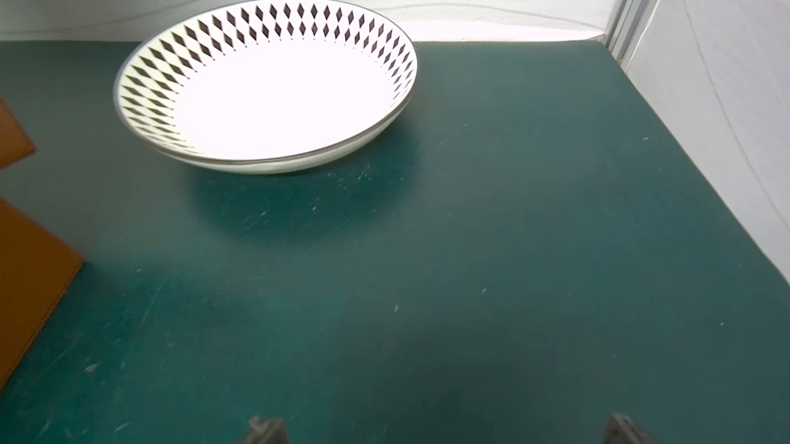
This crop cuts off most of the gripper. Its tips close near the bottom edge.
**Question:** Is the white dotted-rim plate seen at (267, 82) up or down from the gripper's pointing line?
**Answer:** Up

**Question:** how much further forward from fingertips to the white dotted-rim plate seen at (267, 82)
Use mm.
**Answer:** 278 millimetres

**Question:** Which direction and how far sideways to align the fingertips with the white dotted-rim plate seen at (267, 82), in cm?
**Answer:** Left by 16.1 centimetres

